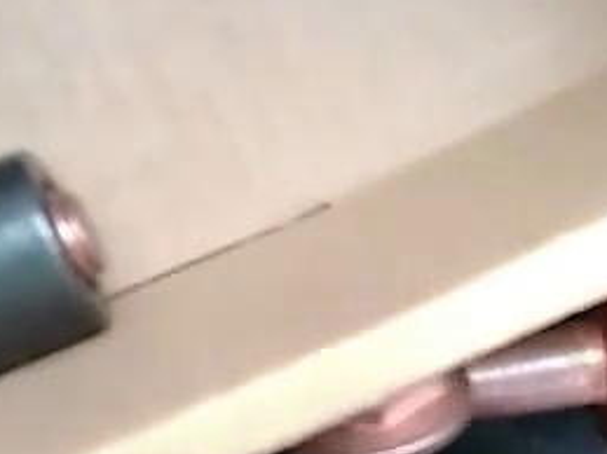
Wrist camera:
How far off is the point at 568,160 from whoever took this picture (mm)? Its depth is about 83 mm.
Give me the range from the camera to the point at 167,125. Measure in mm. Looks like 97 mm.
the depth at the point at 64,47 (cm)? The depth is 9.5 cm.
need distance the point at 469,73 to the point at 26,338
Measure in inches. Around 1.8 in, point to point.
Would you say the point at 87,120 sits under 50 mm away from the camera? No
